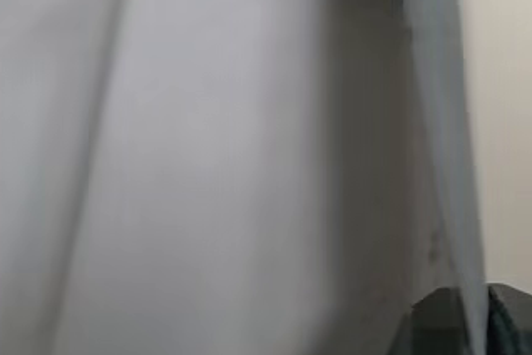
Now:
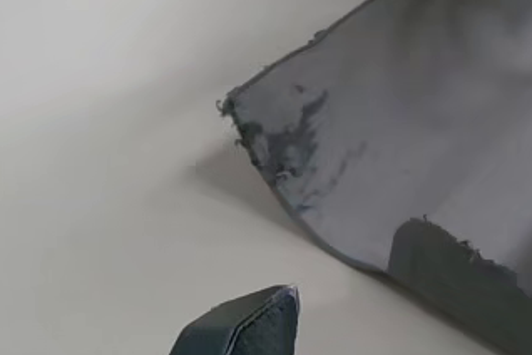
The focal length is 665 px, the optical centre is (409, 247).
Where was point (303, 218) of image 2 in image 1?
out of view
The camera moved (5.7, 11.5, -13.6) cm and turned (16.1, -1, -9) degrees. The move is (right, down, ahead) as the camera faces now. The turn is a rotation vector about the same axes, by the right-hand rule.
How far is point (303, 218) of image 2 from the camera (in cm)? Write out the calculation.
Match in image 1: out of view, so can't triangulate
Estimated depth ≈ 19.0 cm
